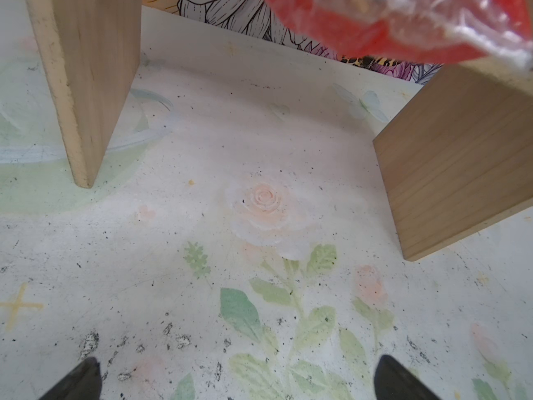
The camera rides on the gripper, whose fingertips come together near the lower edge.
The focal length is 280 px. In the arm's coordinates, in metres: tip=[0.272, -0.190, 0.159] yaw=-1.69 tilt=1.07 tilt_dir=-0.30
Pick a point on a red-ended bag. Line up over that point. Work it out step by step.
Red-ended bag: pixel (389, 15)
Going straight down, the gripper lands at: (175, 395)
Offset right in the image ≈ 0.016 m
Offset up in the image ≈ 0.071 m
Image right, in the arm's axes = (cos(yaw), sin(yaw)) = (cos(-1.69), sin(-1.69)) = (-0.119, -0.993)
Image up, in the arm's axes = (-sin(yaw), cos(yaw)) = (0.993, -0.119)
Move = offset right × image right + offset up × image up = 0.016 × (-0.119, -0.993) + 0.071 × (0.993, -0.119) = (0.069, -0.024) m
Goal = tip + move = (0.272, -0.190) + (0.069, -0.024) = (0.341, -0.214) m
Distance to move = √(0.069² + (-0.024)²) = 0.073 m
Lined up before moving (within 0.02 m)? 0.073 ≥ 0.02, so no
